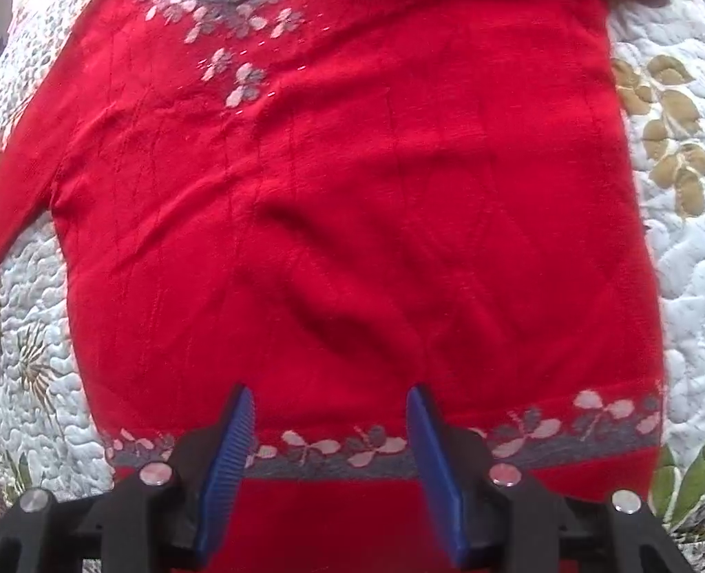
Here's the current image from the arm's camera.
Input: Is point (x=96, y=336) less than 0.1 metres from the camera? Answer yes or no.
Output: no
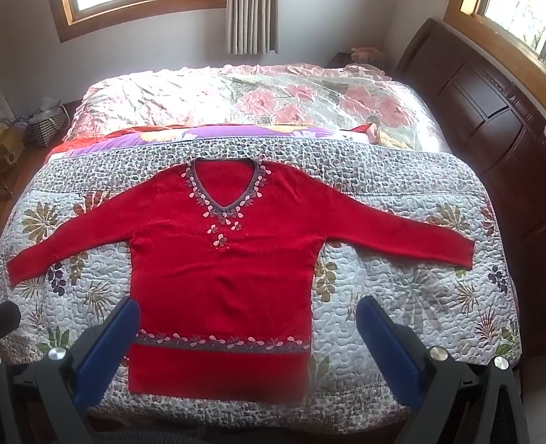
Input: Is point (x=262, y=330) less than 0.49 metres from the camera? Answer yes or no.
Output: yes
